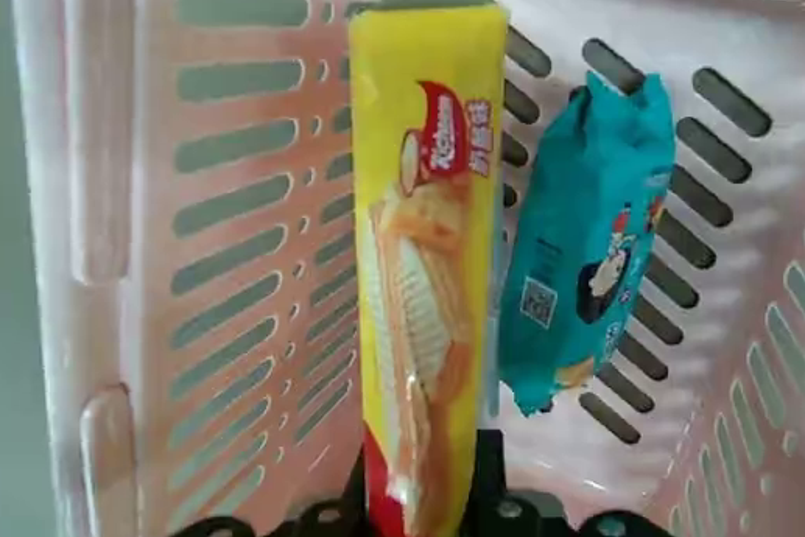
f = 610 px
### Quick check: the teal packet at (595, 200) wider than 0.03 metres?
yes

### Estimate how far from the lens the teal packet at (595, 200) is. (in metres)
The depth is 0.190 metres.

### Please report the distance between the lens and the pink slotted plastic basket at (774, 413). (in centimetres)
Maybe 19.3 centimetres.

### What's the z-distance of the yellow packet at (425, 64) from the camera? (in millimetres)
Approximately 88 millimetres.

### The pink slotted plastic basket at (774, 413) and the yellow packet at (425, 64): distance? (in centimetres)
About 16.9 centimetres apart.

